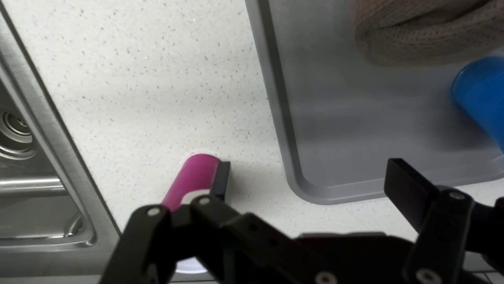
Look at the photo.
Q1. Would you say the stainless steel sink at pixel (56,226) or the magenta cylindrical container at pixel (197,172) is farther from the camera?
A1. The stainless steel sink is the farther one.

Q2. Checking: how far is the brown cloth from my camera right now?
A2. It's about 9.4 inches away.

